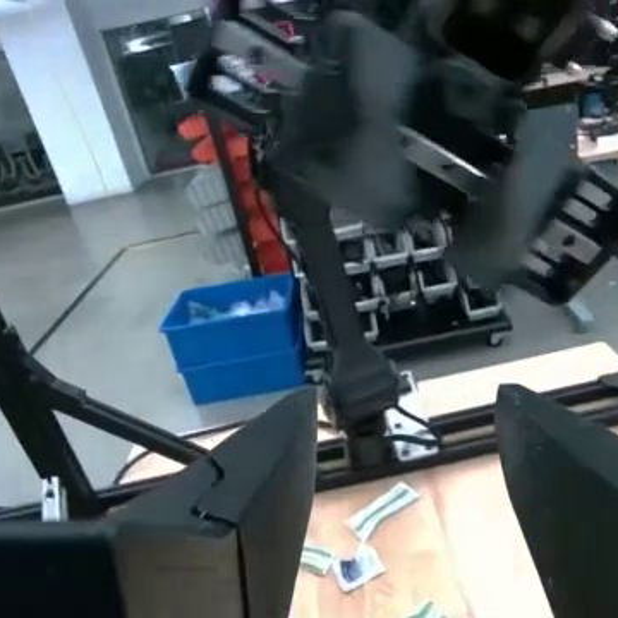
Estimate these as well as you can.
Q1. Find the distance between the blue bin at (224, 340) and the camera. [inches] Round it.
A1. The blue bin at (224, 340) sits 93 in from the camera.

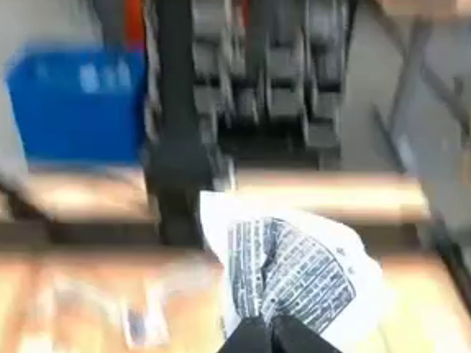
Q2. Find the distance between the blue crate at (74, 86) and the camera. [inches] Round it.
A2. The blue crate at (74, 86) sits 88 in from the camera.

